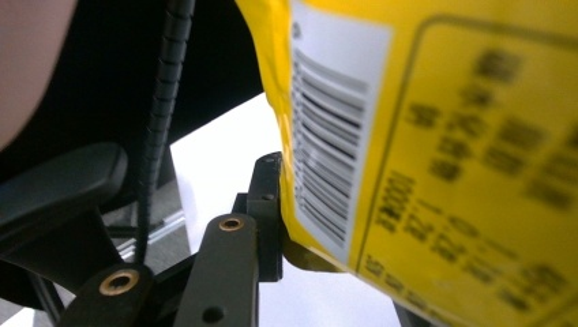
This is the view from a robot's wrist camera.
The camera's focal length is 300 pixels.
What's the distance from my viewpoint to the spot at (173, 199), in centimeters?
138.2 cm
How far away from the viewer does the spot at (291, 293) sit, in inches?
8.5 in
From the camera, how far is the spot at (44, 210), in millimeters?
210 mm
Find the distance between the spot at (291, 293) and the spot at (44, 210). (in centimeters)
18.7 cm
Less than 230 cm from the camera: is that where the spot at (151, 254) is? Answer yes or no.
Yes
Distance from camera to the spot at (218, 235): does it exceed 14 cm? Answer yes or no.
No
